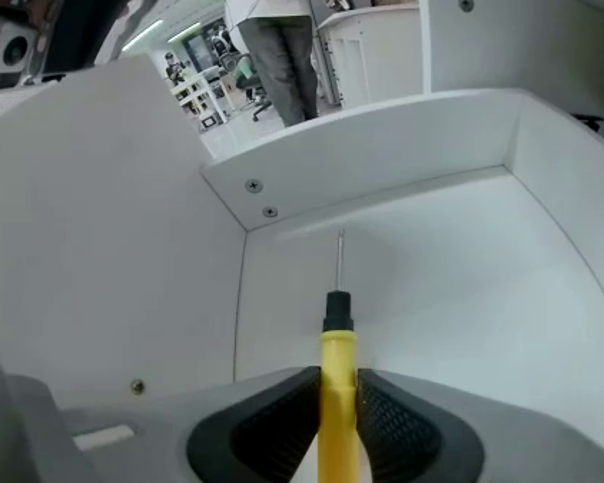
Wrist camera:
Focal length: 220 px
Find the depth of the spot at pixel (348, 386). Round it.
9 centimetres
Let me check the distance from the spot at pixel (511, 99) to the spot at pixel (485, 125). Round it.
3 centimetres
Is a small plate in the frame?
no
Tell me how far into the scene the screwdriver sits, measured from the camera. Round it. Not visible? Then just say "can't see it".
9 centimetres
